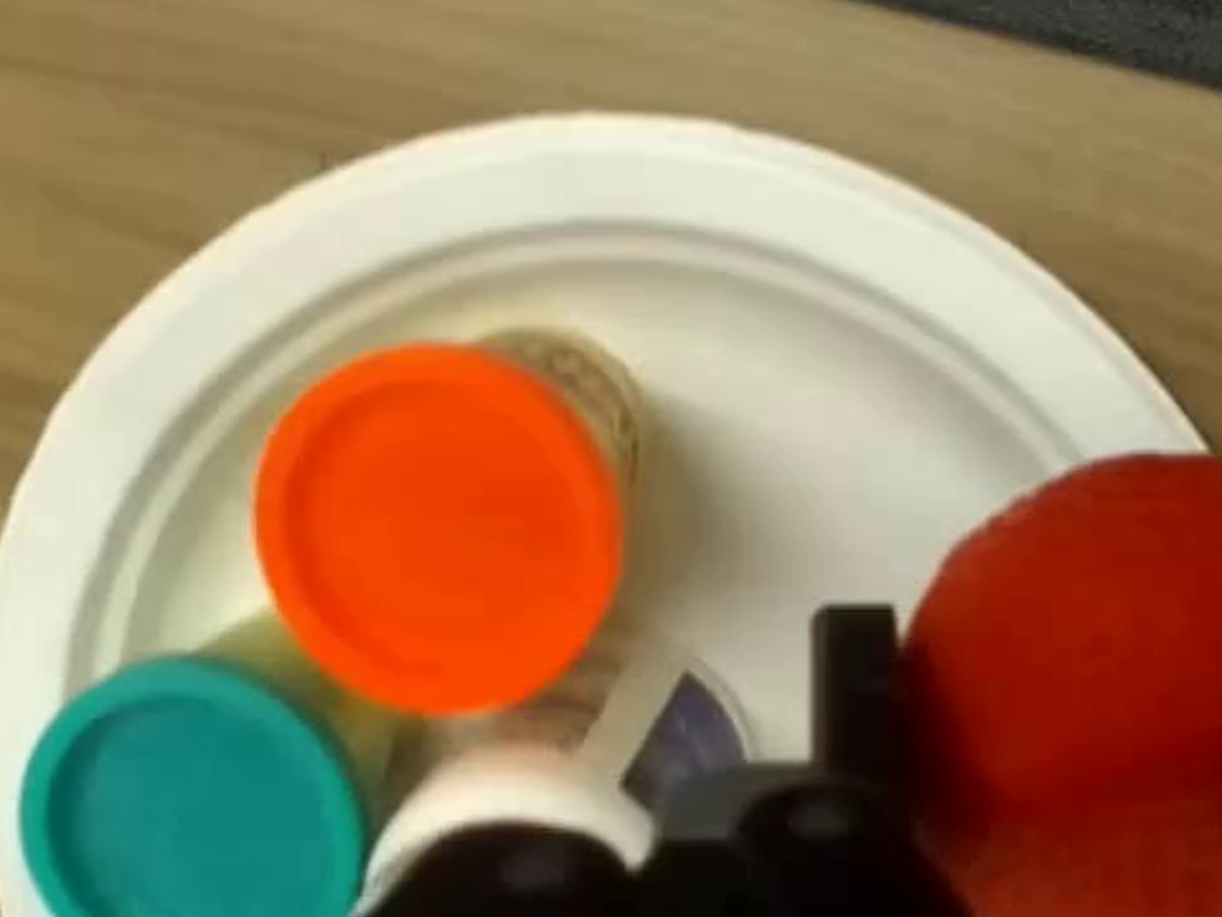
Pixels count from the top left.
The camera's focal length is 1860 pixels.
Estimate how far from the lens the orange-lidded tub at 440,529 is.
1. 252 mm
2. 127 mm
1.
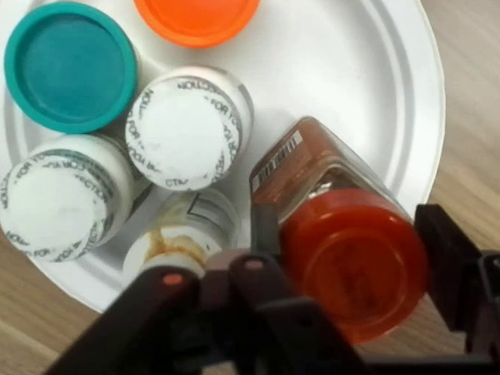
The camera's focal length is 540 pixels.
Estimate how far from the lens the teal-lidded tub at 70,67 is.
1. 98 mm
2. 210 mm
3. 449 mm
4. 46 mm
2.
